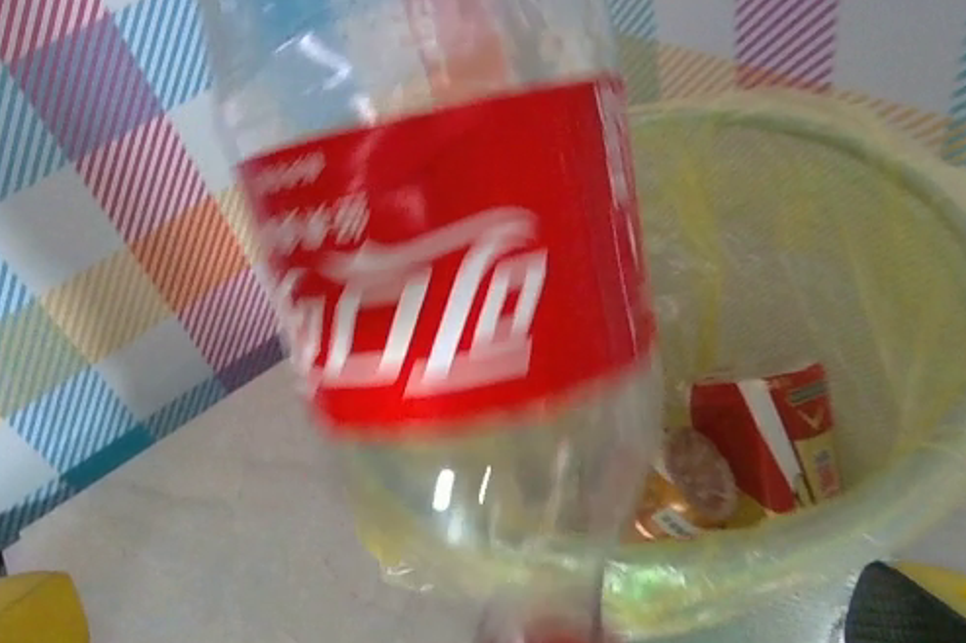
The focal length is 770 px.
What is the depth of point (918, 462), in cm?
22.5
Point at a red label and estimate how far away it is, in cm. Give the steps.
Position in the image: (452, 249)
Edges: (427, 114), (494, 410)
Apparent size = √((494 − 427)² + (410 − 114)²) = 303 px
Real size ≈ 4.2 cm
Depth = focal length × real size ÷ apparent size = 770 × 4.2 ÷ 303 = 10.7 cm
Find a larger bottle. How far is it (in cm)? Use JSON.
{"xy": [421, 92], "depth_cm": 10.4}
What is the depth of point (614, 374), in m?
0.116
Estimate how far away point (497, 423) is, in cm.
11.1
